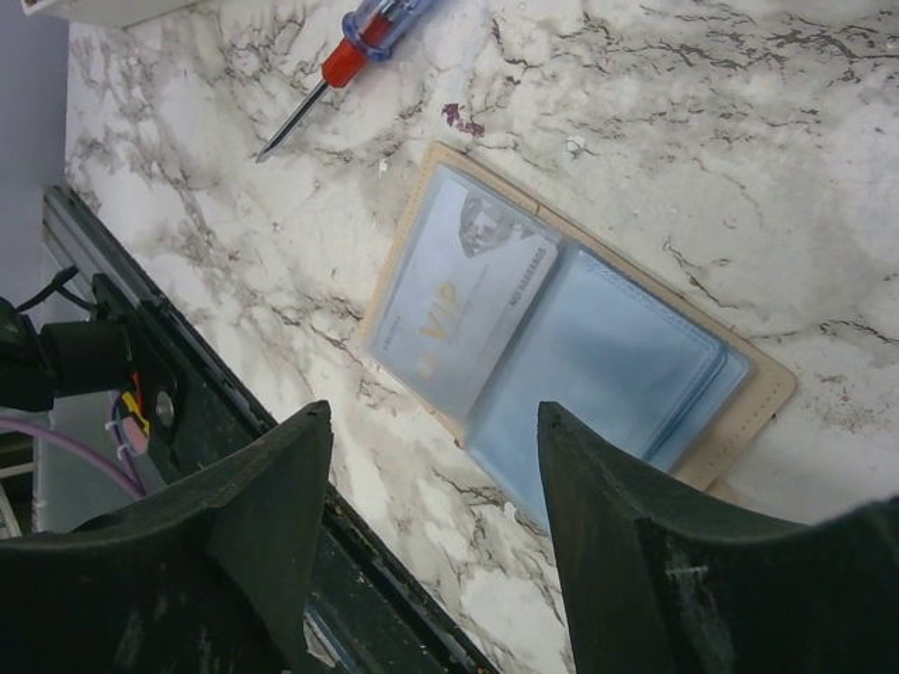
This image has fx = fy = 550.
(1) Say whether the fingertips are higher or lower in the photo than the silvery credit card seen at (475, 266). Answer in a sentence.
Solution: The fingertips are lower in the photo.
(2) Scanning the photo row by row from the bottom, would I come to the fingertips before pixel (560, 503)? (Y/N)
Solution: N.
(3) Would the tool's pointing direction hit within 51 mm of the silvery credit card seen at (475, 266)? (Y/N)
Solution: Y
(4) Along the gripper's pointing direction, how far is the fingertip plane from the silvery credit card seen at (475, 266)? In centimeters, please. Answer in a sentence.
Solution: The fingertips would draw even with the silvery credit card seen at (475, 266) after a forward move of 8 cm.
